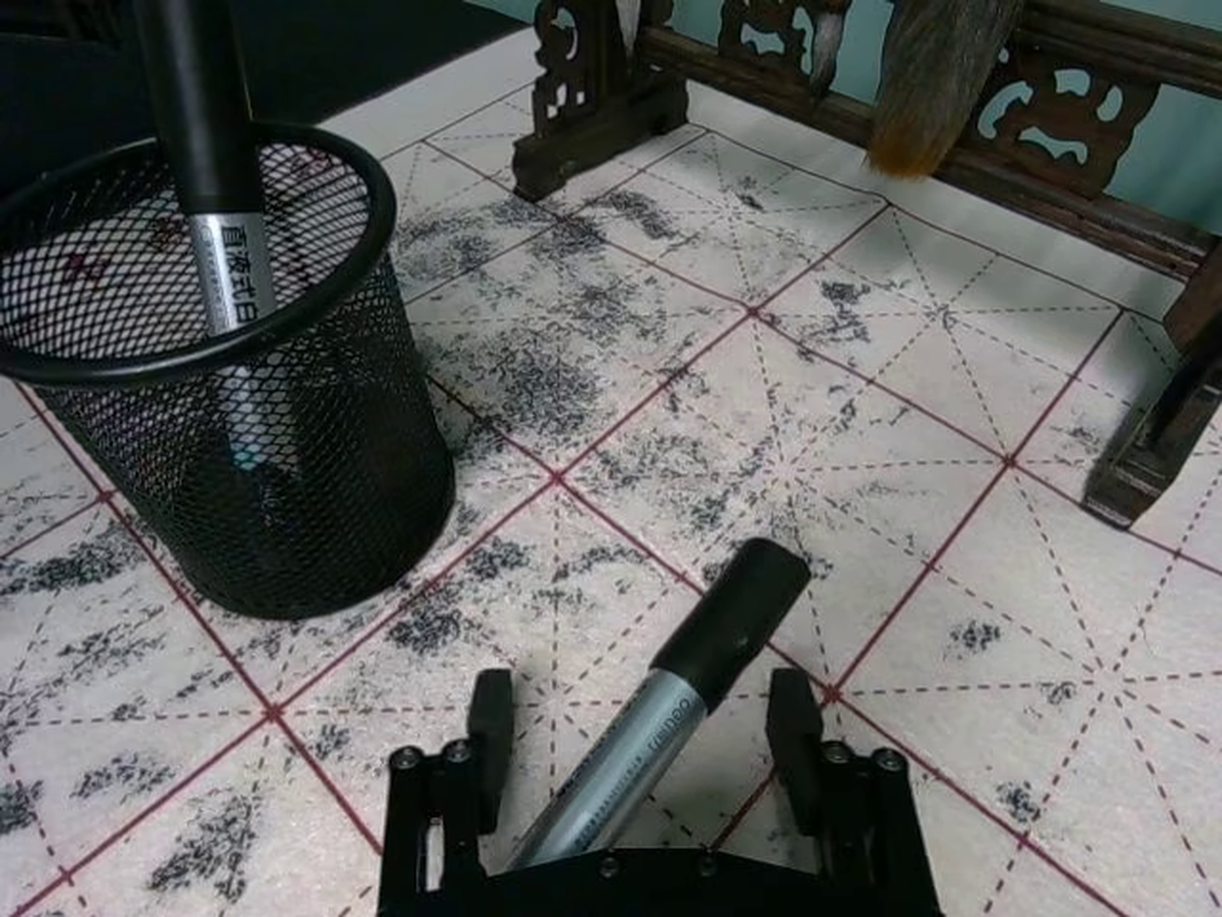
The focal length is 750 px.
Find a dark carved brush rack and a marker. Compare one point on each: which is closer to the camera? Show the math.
Dark carved brush rack: pixel (600, 100), depth ≈ 32.7 cm
Marker: pixel (728, 629), depth ≈ 18.3 cm
Compare the depths: 18.3 < 32.7
Closer: marker
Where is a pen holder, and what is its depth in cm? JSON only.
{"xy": [302, 533], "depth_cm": 17.9}
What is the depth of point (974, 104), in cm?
22.4
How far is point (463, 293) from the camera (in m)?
0.290
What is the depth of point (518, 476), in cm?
23.5
